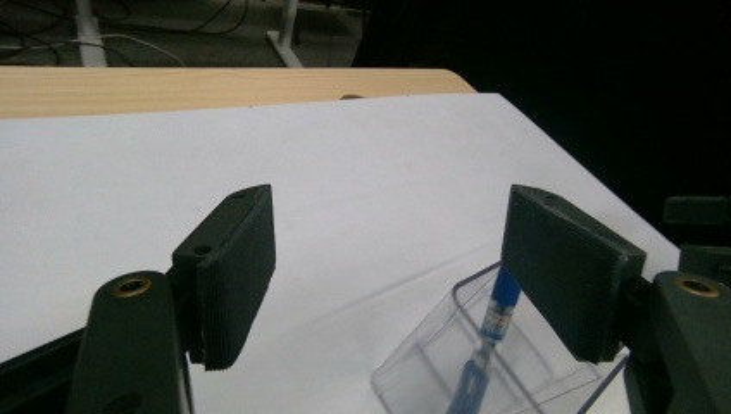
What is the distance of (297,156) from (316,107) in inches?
3.29

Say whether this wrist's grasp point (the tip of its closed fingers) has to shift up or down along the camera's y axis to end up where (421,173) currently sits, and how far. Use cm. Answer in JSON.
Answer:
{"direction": "up", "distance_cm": 3.9}

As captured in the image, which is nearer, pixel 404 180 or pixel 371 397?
pixel 371 397

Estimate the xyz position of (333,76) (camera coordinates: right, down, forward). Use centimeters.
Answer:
(-4.0, -17.0, 49.0)

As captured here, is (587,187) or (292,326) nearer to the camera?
(292,326)

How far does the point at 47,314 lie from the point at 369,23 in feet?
4.691

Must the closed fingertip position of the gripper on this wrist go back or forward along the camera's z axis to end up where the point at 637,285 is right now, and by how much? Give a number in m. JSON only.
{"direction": "back", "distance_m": 0.039}

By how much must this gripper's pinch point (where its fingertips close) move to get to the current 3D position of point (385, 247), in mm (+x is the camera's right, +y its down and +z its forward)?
(6, 26, 180)

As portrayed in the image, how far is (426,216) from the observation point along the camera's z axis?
333 mm

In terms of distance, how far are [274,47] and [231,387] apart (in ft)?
6.097

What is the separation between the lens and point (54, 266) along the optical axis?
0.205 m

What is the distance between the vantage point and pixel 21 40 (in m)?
1.264

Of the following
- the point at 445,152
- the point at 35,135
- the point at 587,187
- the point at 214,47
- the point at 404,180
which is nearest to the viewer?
the point at 35,135

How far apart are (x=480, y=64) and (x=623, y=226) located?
0.871m

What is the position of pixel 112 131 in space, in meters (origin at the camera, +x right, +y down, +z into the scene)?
(-0.191, -0.057, 0.282)

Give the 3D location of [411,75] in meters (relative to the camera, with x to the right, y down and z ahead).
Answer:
(0.073, -0.201, 0.572)

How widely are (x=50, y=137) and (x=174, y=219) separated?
112mm

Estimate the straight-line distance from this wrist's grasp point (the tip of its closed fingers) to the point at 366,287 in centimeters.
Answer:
15.8

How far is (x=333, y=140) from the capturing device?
1.185 feet

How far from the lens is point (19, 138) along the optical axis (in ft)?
0.828

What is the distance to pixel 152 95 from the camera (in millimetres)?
353

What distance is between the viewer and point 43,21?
1.371 metres

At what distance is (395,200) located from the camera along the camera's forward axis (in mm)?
332

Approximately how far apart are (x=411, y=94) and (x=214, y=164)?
32.5 cm

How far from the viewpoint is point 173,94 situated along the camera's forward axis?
0.364 metres

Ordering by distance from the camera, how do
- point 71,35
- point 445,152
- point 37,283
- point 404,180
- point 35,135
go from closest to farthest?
point 37,283, point 35,135, point 404,180, point 445,152, point 71,35
